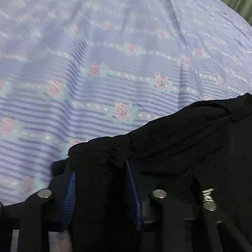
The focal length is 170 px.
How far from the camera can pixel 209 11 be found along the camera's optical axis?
510 millimetres

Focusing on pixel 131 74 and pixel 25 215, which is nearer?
pixel 25 215

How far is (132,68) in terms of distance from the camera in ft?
0.722

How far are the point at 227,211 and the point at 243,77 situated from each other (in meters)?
0.297

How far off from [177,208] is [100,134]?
0.120 metres

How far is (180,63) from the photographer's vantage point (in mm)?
249

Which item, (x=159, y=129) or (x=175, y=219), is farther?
(x=159, y=129)

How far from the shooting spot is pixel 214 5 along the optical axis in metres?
0.647

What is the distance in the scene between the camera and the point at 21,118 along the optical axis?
0.156 m

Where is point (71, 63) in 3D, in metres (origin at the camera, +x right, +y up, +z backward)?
(-0.068, 0.079, -0.198)

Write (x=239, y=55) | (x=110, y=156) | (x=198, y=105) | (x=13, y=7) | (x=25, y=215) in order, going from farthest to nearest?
(x=239, y=55) → (x=13, y=7) → (x=198, y=105) → (x=110, y=156) → (x=25, y=215)

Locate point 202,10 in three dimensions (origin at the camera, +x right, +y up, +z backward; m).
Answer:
(0.297, 0.404, -0.468)

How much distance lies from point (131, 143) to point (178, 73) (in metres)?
0.148

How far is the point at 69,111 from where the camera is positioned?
0.572ft

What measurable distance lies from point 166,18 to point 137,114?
266mm

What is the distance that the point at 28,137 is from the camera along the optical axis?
15.1 centimetres

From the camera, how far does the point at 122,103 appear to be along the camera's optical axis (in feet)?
0.643

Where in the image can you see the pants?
(201, 141)
